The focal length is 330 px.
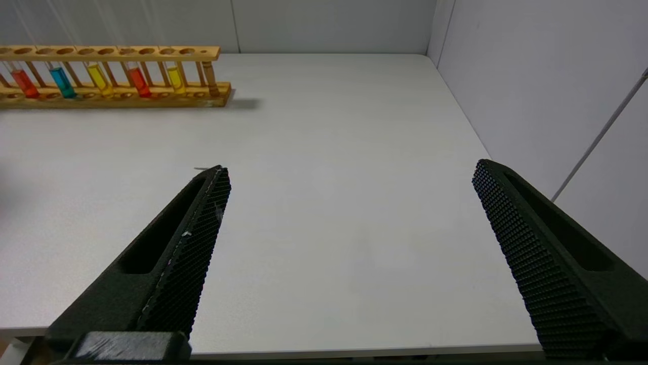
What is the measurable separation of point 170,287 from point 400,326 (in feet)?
0.794

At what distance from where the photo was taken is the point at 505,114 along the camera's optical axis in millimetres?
475

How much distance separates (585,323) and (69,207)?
1.361 feet

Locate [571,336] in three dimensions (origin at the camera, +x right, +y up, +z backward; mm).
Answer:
(55, -34, -73)

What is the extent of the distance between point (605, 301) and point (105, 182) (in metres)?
0.442

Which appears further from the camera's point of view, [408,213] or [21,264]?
[408,213]

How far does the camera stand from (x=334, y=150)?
48.9 cm

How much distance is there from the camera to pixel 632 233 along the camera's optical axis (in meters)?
0.290

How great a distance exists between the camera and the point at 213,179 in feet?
0.355

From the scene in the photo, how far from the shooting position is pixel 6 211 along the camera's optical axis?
31.9cm

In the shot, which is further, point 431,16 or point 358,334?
point 431,16

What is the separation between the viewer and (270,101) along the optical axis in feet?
1.969

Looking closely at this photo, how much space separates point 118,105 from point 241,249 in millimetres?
397

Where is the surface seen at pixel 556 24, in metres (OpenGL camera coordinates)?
(0.268, 0.189, -0.381)

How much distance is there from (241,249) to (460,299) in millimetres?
211

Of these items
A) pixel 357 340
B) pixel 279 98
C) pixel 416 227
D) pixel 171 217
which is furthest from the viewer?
pixel 279 98

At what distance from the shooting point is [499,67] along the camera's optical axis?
1.614ft

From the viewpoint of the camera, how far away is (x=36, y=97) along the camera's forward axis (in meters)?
0.522

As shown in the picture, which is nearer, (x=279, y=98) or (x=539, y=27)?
(x=539, y=27)

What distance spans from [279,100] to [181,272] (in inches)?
22.07

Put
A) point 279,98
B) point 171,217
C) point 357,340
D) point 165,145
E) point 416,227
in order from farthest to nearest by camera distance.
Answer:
point 279,98, point 165,145, point 416,227, point 357,340, point 171,217

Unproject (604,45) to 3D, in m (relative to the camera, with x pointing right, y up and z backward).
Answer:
(0.272, 0.138, -0.320)

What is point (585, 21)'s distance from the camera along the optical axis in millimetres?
341
